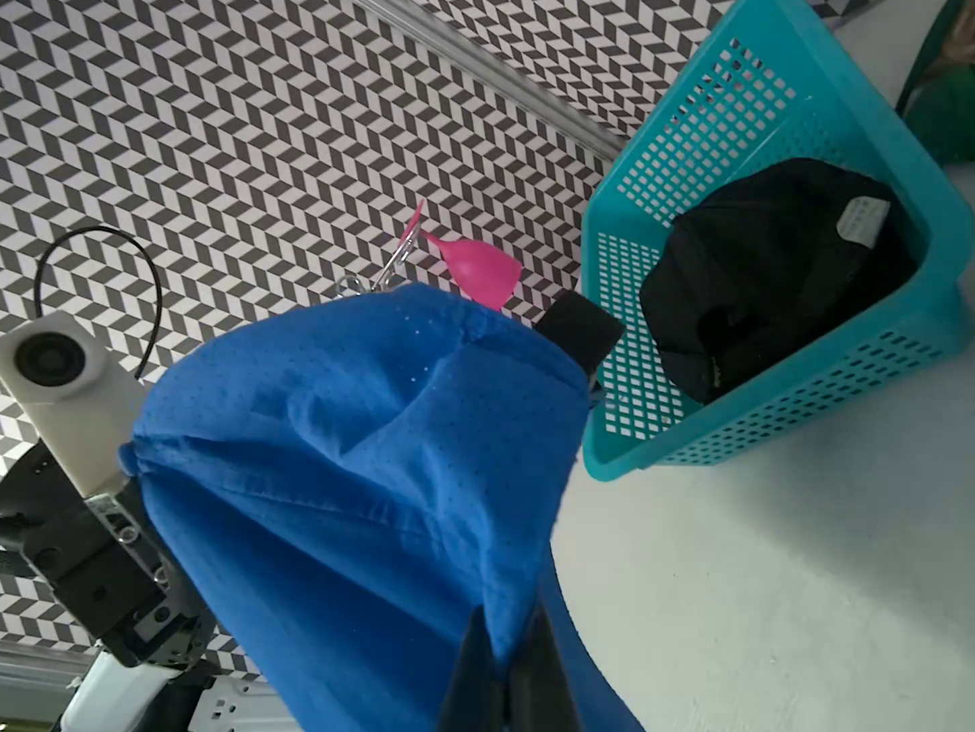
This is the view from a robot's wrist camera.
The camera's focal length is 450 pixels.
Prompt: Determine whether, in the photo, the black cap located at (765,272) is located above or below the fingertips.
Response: above

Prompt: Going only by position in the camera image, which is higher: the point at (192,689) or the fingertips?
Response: the fingertips

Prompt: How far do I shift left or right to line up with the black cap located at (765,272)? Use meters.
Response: 0.213 right

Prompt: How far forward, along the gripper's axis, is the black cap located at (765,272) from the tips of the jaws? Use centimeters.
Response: 26.5

